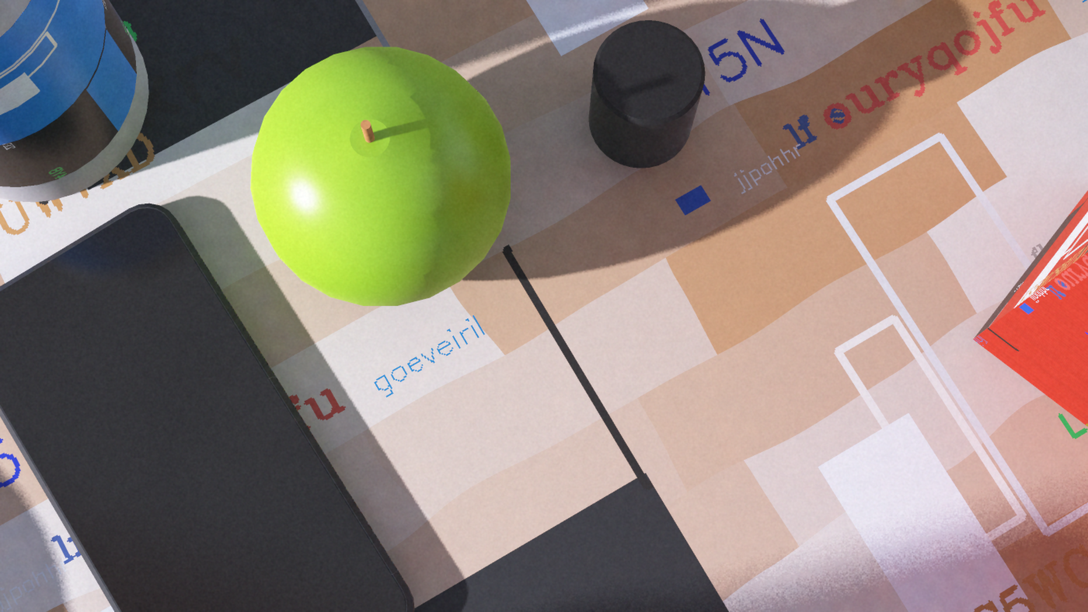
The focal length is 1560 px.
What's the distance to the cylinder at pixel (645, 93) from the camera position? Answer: around 16.9 inches
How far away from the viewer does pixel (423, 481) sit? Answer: around 17.5 inches
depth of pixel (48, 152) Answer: around 16.9 inches
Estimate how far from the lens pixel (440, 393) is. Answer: around 17.7 inches
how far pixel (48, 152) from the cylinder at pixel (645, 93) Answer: around 6.5 inches
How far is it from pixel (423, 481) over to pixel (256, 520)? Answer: around 1.9 inches
